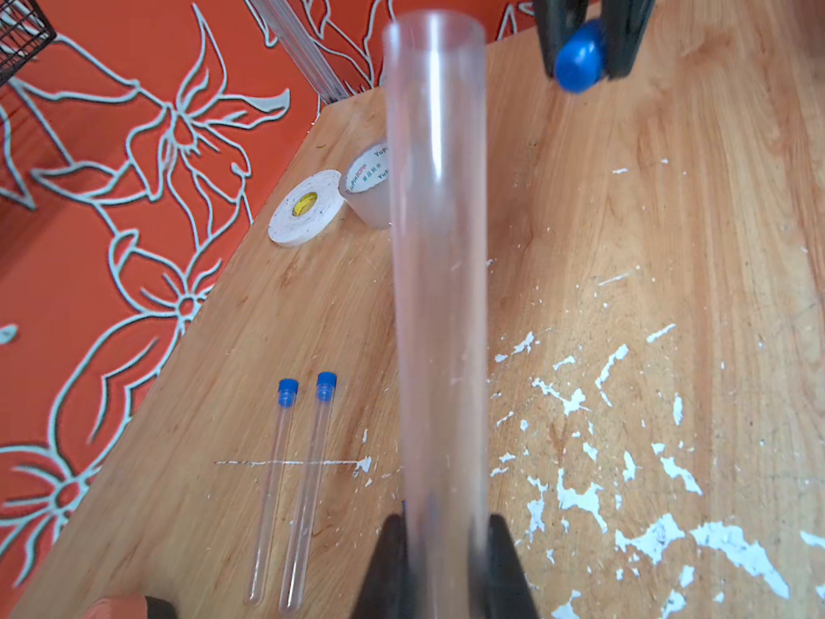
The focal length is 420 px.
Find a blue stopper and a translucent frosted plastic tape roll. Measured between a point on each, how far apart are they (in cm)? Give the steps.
Blue stopper: pixel (580, 64), depth ≈ 12.4 cm
Translucent frosted plastic tape roll: pixel (363, 186), depth ≈ 45.3 cm
Gap in the image plane ≈ 14.5 cm
Depth gap = 45.3 - 12.4 = 32.9 cm
Distance = √(gap in the image plane² + depth gap²) = √(14.5² + 32.9²) = 36.0 cm
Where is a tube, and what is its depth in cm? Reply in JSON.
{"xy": [326, 381], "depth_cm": 35.6}
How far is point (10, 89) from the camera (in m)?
0.438
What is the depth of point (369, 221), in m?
0.462
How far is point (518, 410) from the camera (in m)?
0.275
